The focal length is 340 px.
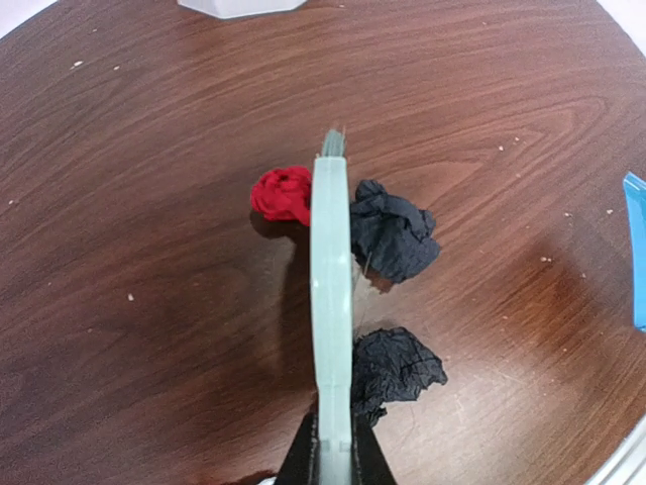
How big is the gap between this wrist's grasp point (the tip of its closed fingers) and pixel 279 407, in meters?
0.097

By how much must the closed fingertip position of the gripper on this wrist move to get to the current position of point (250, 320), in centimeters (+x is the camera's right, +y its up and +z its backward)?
(-4.7, 1.4, -9.6)

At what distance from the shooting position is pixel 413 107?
9.18 inches

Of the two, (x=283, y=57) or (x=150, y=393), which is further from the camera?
(x=283, y=57)

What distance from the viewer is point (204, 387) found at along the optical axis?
17.7 centimetres

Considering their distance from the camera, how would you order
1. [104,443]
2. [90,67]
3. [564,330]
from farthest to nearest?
[90,67], [564,330], [104,443]

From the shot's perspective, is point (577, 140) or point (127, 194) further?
point (577, 140)

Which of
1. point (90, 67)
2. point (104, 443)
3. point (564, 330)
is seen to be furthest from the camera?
point (90, 67)

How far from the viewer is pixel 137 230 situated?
0.639 feet

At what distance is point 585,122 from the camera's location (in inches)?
10.00

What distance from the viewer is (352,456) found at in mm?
74

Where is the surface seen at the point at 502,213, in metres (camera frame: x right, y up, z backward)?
(0.120, 0.028, -0.219)

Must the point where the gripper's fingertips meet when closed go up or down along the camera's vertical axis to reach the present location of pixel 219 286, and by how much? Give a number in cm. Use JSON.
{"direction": "up", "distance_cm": 3.3}

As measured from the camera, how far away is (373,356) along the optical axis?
18.4 centimetres

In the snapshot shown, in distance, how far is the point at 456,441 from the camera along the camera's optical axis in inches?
7.10

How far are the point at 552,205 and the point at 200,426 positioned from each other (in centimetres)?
29.0

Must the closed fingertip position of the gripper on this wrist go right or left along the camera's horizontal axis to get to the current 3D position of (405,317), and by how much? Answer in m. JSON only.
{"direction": "right", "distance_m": 0.043}

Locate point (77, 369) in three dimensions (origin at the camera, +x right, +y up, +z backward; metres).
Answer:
(-0.165, -0.076, -0.170)

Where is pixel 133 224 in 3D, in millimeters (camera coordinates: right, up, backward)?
(-129, 18, -195)

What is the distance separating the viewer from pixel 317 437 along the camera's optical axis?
7.8 centimetres

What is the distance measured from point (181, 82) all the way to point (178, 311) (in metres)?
0.173

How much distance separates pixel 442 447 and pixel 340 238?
0.168 meters

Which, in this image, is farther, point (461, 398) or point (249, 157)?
point (249, 157)

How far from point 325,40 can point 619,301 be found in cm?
32.8

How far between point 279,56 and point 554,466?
0.377 m

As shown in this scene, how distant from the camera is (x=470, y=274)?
20.6 cm

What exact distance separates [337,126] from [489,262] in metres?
0.137
